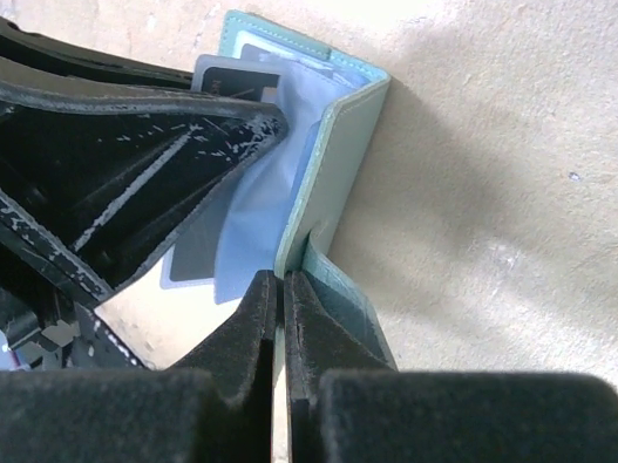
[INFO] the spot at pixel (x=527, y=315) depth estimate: 16.9 cm
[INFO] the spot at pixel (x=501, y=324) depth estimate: 17.6 cm
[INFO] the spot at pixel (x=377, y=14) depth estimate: 18.3 cm
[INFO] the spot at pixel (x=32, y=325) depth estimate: 13.2 cm
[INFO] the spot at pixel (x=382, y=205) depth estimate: 19.8 cm
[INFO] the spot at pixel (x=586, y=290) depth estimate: 15.6 cm
